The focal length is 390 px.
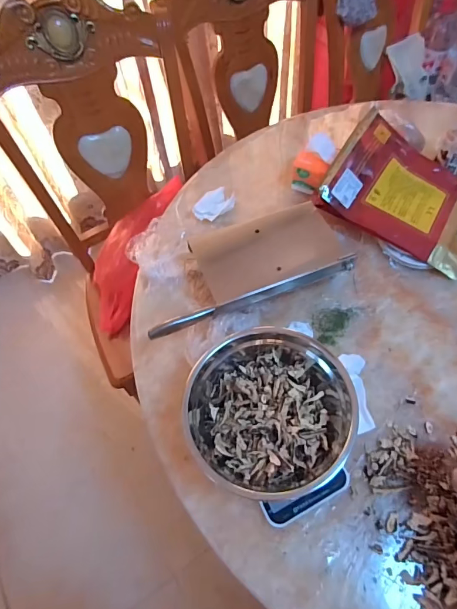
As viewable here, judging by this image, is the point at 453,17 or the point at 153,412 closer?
the point at 153,412

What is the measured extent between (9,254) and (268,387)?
5.142 ft

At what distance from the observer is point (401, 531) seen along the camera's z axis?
52.1 centimetres

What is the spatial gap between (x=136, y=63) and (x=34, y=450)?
1385 mm

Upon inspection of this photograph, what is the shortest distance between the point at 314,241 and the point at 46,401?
3.998 feet

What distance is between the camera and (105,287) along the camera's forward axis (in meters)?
1.090

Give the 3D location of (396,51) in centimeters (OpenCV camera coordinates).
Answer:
(57.8, -86.6, 129.6)

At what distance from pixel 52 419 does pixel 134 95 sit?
48.15 inches

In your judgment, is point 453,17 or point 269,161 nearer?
point 269,161

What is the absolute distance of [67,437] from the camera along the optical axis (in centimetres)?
141.2

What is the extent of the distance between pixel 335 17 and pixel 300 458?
121.1cm

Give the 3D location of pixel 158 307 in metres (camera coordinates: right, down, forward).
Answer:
(-0.131, 0.007, 0.750)

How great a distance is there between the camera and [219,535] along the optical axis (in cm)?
54.4

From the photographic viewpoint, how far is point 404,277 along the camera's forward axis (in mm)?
746

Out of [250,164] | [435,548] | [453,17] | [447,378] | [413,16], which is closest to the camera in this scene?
[435,548]

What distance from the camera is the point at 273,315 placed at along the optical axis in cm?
71.7

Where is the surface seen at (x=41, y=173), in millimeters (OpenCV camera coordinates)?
(-680, -478, 1485)

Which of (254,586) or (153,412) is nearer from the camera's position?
(254,586)

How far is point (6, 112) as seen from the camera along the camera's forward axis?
4.163 ft

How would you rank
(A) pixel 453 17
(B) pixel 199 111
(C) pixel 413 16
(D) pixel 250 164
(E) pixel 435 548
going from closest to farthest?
(E) pixel 435 548 < (D) pixel 250 164 < (B) pixel 199 111 < (C) pixel 413 16 < (A) pixel 453 17

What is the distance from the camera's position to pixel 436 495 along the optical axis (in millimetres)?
536

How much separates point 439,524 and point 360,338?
0.304 meters

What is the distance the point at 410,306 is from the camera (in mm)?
709
